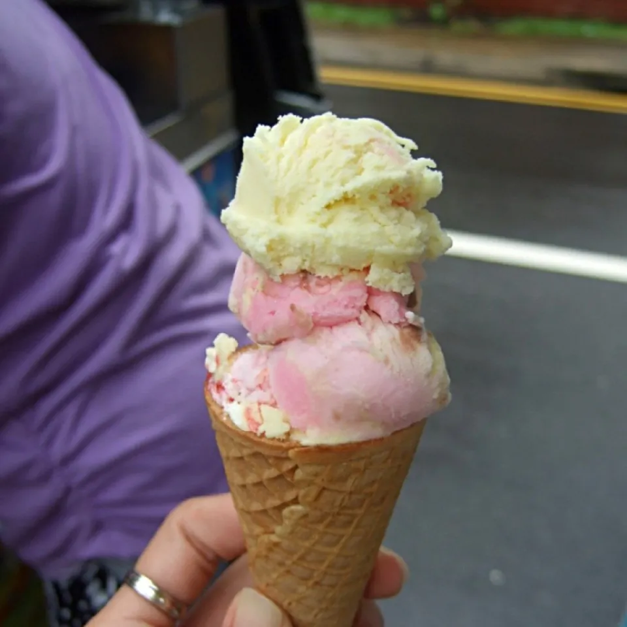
Operator: Which would the camera see as farther away: the silver ring or the pink ice cream scoop seen at [341, 380]?
Robot: The silver ring.
Operator: How far off is the vanilla ice cream scoop seen at [336, 201] from whoever took this picture (inches)?
Robot: Approx. 10.7 inches.
Operator: Which of these is closer to the viewer: the point at [295, 468] or the point at [28, 189]?
Robot: The point at [295, 468].
Operator: How far back from the lens is the point at [83, 228] (inches)?
Robot: Approx. 15.1 inches.
Operator: camera to the point at [38, 458] distance pls
I need it in inches.
Robot: Approx. 14.9 inches.
Operator: Estimate how far the vanilla ice cream scoop seen at [336, 201] lies from the point at [295, 468] in the physical scene. I need it in inches.
Robot: Approx. 2.6 inches.
